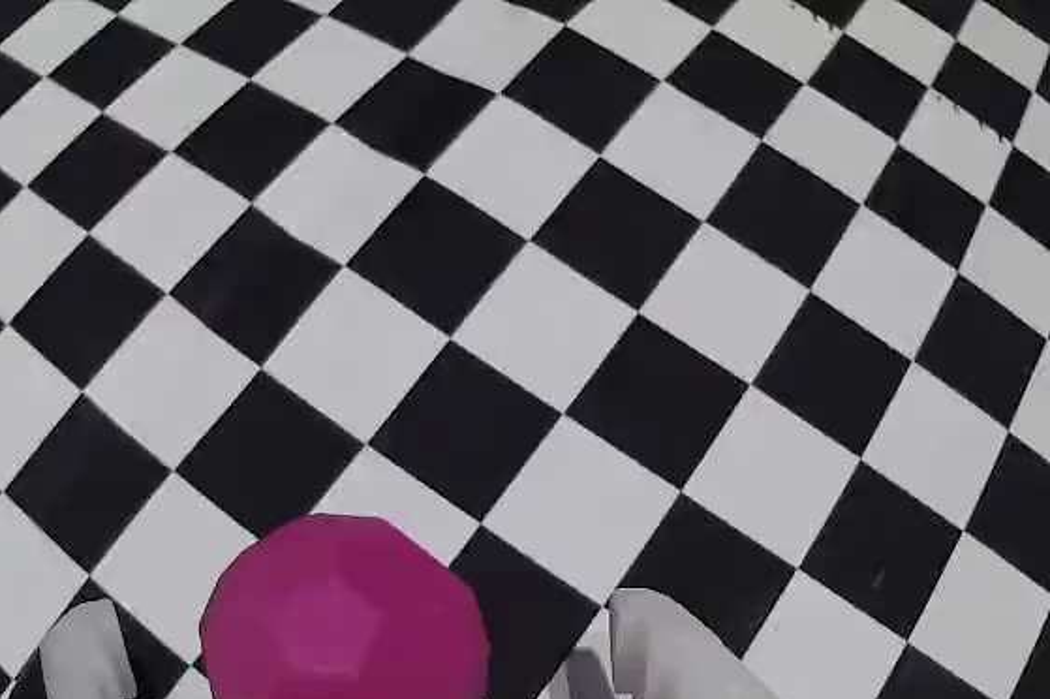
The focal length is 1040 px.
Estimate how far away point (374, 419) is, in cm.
14.4
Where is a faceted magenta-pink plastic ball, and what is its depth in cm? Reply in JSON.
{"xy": [346, 652], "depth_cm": 10.2}
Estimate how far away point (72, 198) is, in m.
0.155
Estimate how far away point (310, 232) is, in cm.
15.4
